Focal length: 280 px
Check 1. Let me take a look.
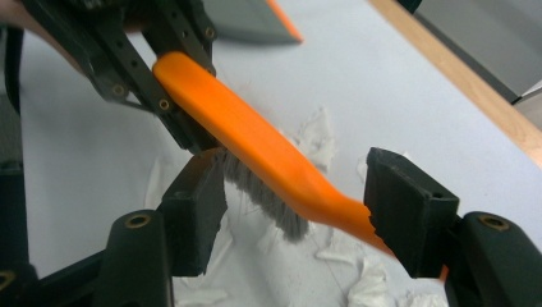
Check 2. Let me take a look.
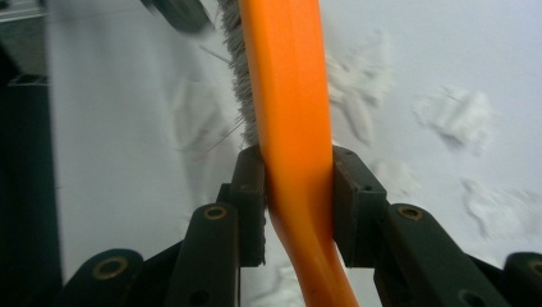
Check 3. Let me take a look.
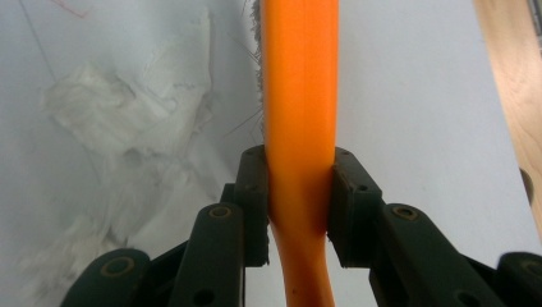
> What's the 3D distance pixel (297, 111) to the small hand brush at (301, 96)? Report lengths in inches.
0.2
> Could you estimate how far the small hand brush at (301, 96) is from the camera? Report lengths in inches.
3.3
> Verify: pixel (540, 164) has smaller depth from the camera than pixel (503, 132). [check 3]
No
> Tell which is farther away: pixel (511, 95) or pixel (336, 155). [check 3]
pixel (511, 95)
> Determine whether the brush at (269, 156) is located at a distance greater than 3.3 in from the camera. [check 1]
Yes
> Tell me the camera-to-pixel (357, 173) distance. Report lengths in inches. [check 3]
3.3
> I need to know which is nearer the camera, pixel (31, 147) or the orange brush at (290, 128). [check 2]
orange brush at (290, 128)
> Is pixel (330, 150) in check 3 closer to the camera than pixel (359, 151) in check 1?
Yes
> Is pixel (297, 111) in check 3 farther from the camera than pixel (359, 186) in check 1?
No
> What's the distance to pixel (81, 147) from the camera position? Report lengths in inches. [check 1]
9.6
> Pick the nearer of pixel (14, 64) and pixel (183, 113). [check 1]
pixel (183, 113)
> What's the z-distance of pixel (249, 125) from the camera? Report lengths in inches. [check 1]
5.0
